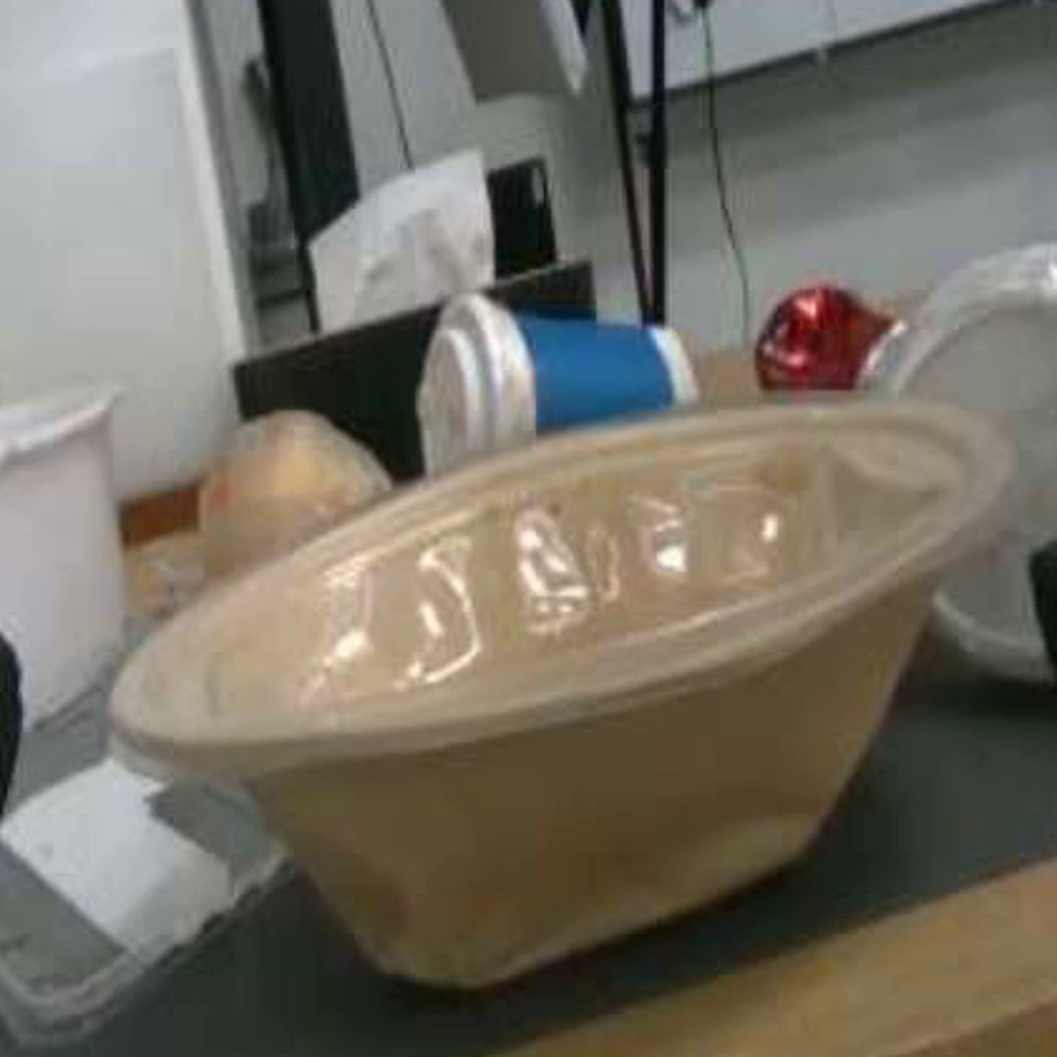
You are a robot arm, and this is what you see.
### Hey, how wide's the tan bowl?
Approximately 14.4 cm.

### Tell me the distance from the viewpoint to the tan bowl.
Approximately 21.2 cm.

